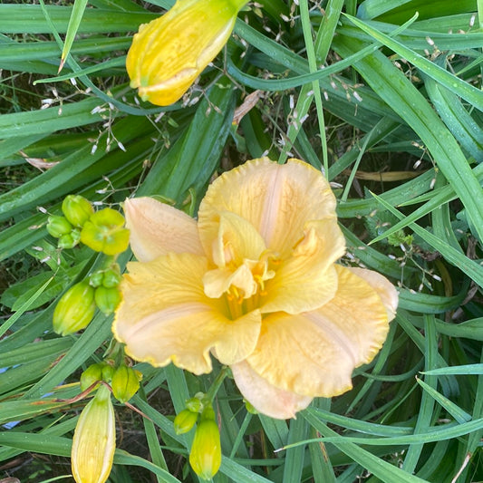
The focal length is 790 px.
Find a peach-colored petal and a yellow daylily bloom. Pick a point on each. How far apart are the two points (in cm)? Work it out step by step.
Peach-colored petal: pixel (179, 317), depth ≈ 38.1 cm
Yellow daylily bloom: pixel (255, 288), depth ≈ 39.2 cm
Difference across the image ≈ 3.9 cm
Depth difference = 39.2 - 38.1 = 1.1 cm
Distance = sqrt(difference across the image^2 + depth difference^2) = sqrt(3.9^2 + 1.1^2) = 4.1 cm
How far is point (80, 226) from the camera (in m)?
0.394
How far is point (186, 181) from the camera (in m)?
0.512
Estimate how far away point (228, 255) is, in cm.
39.2
